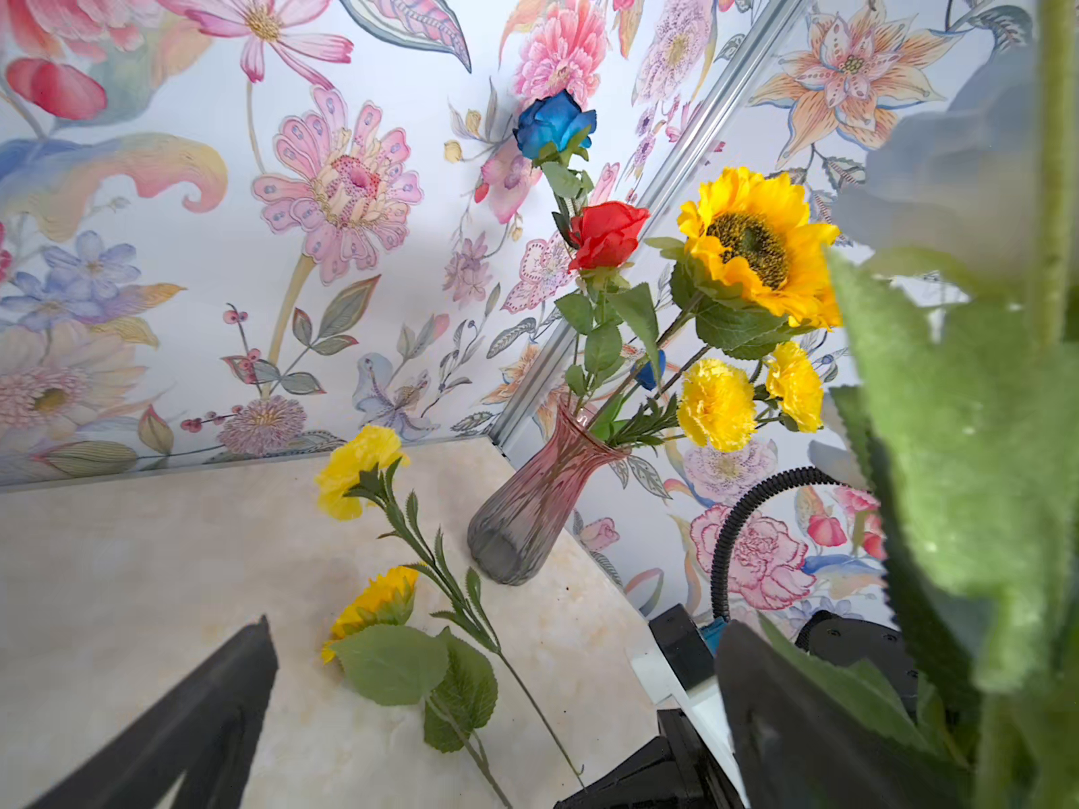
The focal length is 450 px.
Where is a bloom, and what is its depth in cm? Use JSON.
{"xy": [352, 195], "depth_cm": 40.1}
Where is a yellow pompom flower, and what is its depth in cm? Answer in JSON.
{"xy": [716, 406], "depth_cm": 34.7}
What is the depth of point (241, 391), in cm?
44.6
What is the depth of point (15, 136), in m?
0.25
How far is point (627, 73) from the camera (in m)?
0.54
